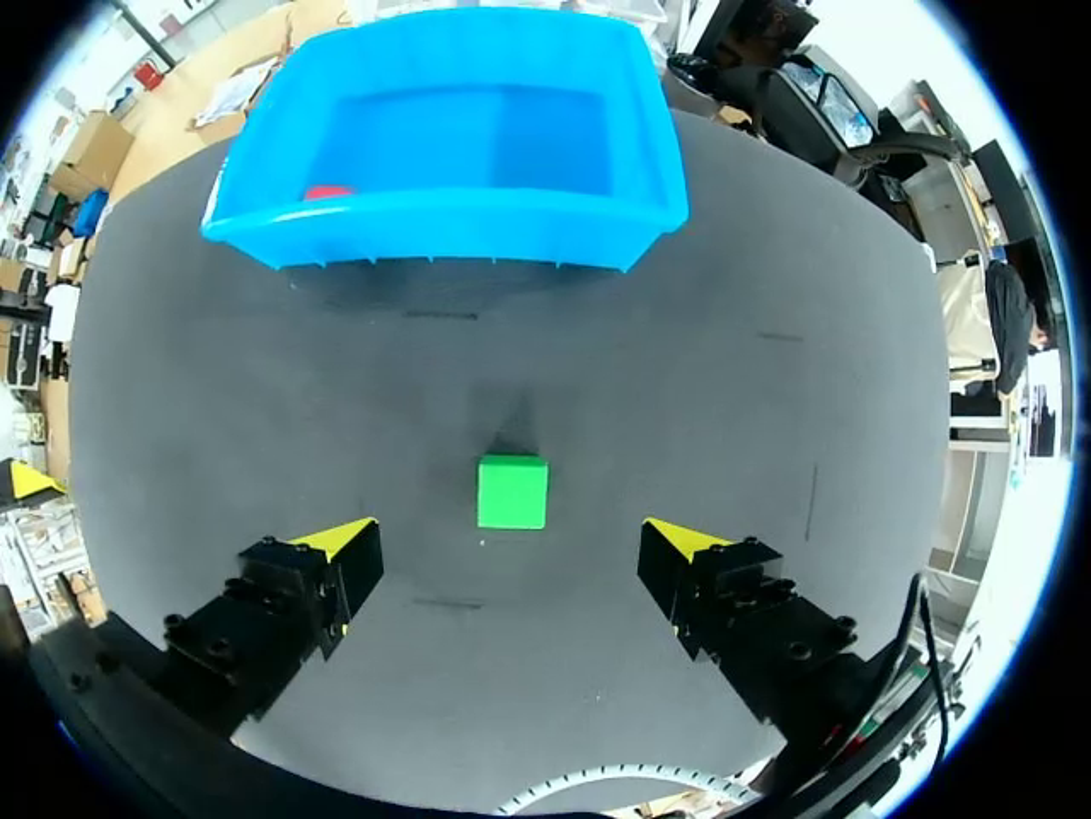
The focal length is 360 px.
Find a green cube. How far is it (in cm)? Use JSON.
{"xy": [513, 482], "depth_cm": 15.0}
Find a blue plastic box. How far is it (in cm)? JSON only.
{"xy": [471, 132], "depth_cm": 18.1}
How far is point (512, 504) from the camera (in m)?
0.150
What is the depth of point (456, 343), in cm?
17.9
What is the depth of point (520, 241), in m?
0.156
